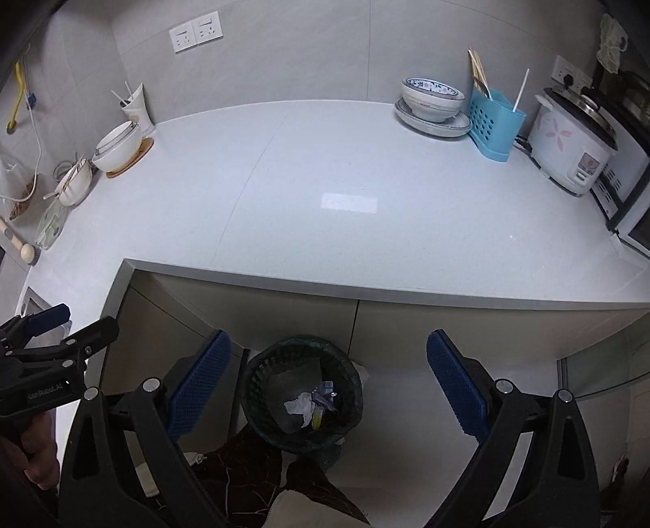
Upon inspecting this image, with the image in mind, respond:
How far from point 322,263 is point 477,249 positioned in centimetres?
22.4

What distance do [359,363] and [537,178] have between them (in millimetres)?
786

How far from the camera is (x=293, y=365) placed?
0.617 m

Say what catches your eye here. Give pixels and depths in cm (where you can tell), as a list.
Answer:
- blue utensil caddy (493,122): 37.8 cm
- rice cooker (568,140)
- cabinet doors (284,308): 45.0 cm
- white countertop (325,170): 40.7 cm

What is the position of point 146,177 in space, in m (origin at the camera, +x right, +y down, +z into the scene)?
(-0.437, -0.208, 0.450)

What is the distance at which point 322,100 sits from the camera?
0.581 m

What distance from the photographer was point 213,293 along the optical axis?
445 millimetres

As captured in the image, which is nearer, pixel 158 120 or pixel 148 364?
pixel 148 364

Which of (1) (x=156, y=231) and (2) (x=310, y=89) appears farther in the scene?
(2) (x=310, y=89)

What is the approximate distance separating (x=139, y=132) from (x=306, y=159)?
0.525 m

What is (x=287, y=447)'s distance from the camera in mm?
446

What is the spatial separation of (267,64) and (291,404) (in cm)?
92.0

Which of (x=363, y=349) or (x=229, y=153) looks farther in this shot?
(x=363, y=349)

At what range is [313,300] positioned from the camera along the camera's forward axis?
39.8cm

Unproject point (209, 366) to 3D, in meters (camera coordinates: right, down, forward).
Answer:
(-0.049, 0.040, 0.086)

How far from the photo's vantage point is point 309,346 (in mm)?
581

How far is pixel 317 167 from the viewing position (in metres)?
0.413

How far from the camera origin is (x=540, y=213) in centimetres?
35.9
